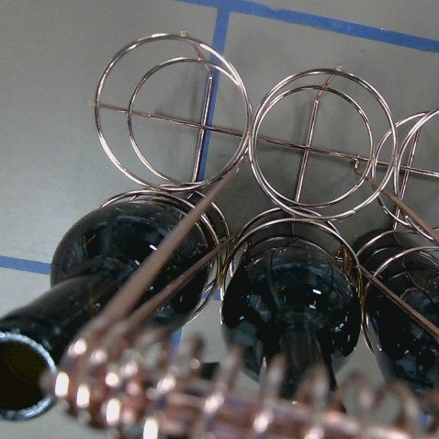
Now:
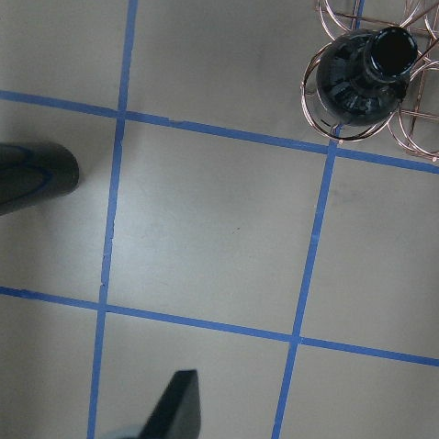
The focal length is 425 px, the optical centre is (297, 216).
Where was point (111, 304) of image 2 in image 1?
out of view
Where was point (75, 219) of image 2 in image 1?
out of view
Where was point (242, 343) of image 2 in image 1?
out of view
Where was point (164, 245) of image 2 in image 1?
out of view
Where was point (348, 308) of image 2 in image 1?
out of view
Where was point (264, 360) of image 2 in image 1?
out of view
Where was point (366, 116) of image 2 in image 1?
hidden
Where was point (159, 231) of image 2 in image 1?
out of view
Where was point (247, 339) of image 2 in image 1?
out of view
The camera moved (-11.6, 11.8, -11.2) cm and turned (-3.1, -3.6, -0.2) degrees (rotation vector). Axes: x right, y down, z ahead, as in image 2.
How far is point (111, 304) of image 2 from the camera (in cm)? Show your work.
Match in image 1: out of view, so can't triangulate
Estimated depth ≈ 52.7 cm
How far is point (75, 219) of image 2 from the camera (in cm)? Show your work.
Match in image 1: out of view, so can't triangulate
Estimated depth ≈ 50.6 cm
